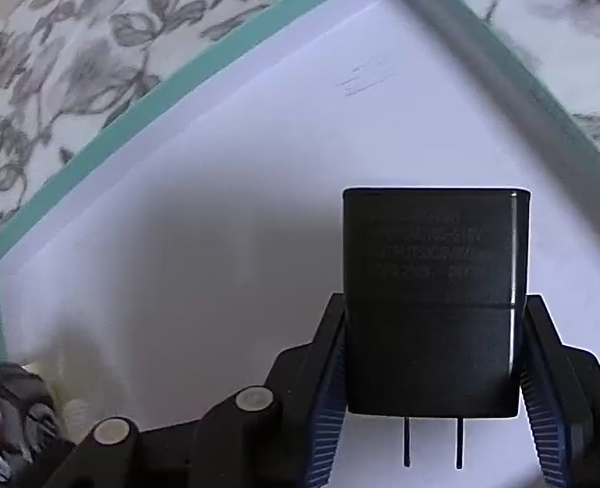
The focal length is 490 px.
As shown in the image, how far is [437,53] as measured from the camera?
192mm

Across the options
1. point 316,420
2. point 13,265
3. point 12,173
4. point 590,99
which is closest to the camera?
point 316,420

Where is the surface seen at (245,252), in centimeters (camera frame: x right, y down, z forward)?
(-2.3, 0.4, 20.3)

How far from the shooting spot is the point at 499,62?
0.525 ft

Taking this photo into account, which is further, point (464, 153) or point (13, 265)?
point (13, 265)

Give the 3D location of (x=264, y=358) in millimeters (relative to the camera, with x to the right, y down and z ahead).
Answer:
(-15, 44, 187)

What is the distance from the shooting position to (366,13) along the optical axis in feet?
0.698

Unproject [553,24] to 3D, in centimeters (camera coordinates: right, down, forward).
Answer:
(10.6, -9.4, 17.5)

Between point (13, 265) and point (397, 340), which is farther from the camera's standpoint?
point (13, 265)

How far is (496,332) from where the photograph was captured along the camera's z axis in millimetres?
94

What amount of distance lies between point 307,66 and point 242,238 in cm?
8.4

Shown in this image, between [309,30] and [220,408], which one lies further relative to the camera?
[309,30]

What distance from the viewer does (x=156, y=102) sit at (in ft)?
0.722

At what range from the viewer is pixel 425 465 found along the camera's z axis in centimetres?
15.2

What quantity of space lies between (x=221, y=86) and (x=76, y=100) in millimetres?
132

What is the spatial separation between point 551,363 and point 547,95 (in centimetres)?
9.8

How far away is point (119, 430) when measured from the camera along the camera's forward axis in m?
0.081

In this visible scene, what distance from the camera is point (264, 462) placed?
7.6 centimetres

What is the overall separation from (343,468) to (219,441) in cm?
10.2

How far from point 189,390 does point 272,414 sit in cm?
12.7

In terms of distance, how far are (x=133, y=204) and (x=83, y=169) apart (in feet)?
0.109

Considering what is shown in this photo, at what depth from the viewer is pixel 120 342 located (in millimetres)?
220

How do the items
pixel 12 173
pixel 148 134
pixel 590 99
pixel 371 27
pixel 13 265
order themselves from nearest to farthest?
pixel 590 99 < pixel 371 27 < pixel 148 134 < pixel 13 265 < pixel 12 173
